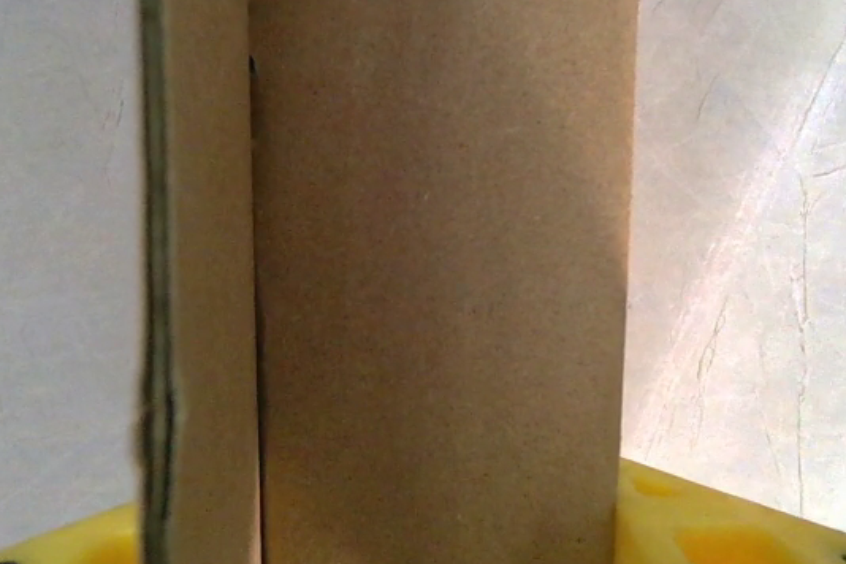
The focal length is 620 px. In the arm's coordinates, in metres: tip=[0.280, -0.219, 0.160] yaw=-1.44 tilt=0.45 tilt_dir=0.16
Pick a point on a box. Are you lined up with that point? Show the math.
Box: pixel (390, 64)
Spot straight below the gripper: (427, 495)
Offset right in the picture ≈ -0.004 m
Offset up in the picture ≈ 0.057 m
Picture right, in the arm's axes = (cos(yaw), sin(yaw)) = (cos(-1.44), sin(-1.44)) = (0.130, -0.991)
Picture up, in the arm's axes = (-sin(yaw), cos(yaw)) = (0.991, 0.130)
Move = offset right · picture right + offset up · picture up = -0.004 · (0.130, -0.991) + 0.057 · (0.991, 0.130) = (0.056, 0.011) m
New position = tip + move = (0.280, -0.219) + (0.056, 0.011) = (0.336, -0.208) m
Length of the move = √(0.056² + 0.011²) = 0.057 m
Lined up (within 0.02 m)? 0.057 ≥ 0.02, so no
